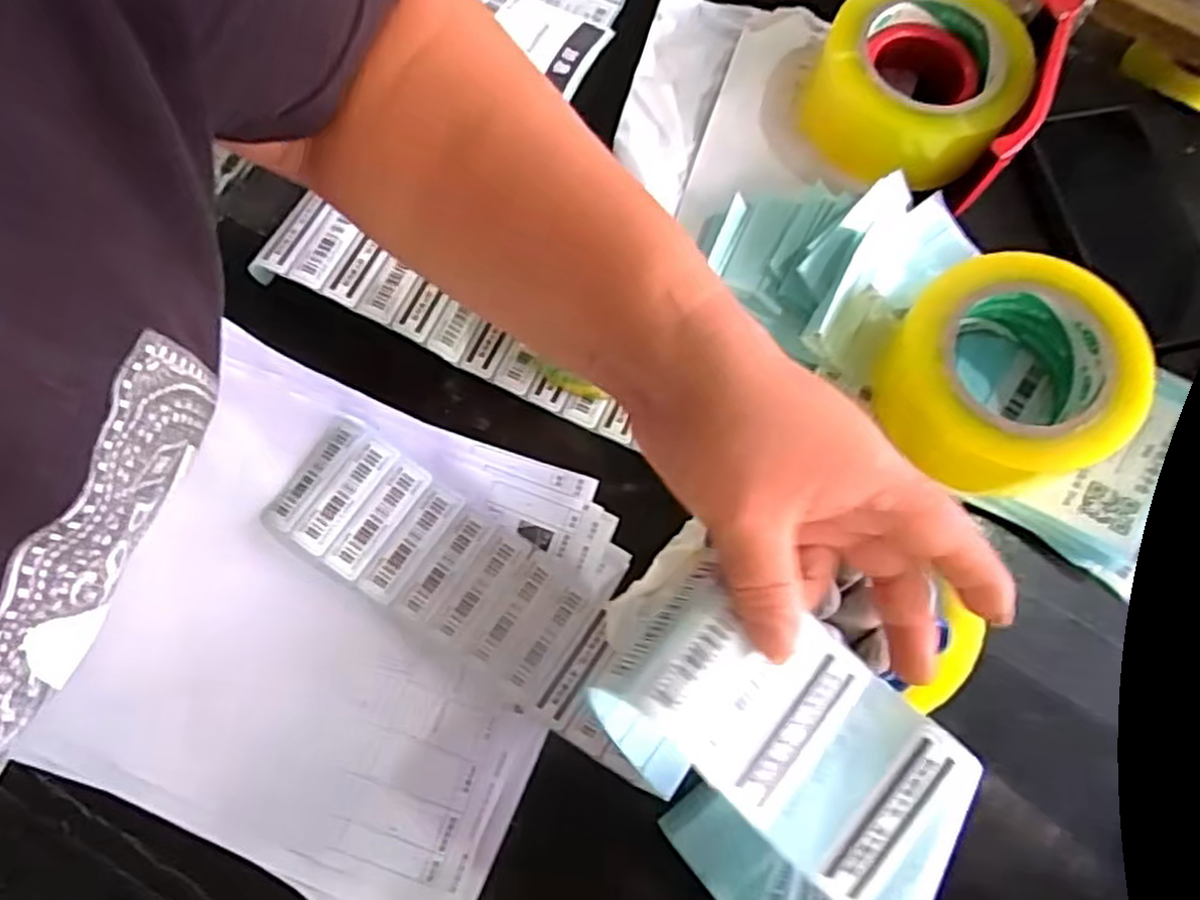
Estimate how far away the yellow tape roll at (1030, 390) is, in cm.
39.8
